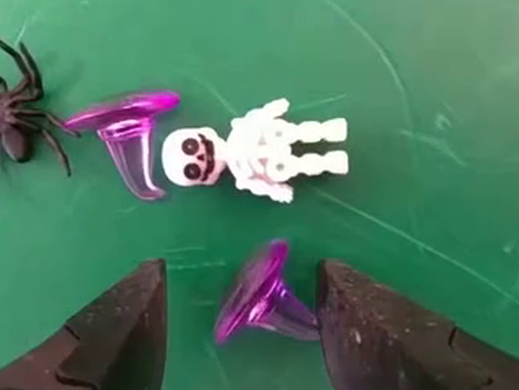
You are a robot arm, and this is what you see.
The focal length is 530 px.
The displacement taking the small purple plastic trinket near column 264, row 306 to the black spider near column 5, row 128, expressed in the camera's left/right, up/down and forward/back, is 56 millimeters to the left, 38 millimeters up and 5 millimeters forward.
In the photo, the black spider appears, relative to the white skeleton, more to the left.
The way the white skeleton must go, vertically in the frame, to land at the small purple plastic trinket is down.
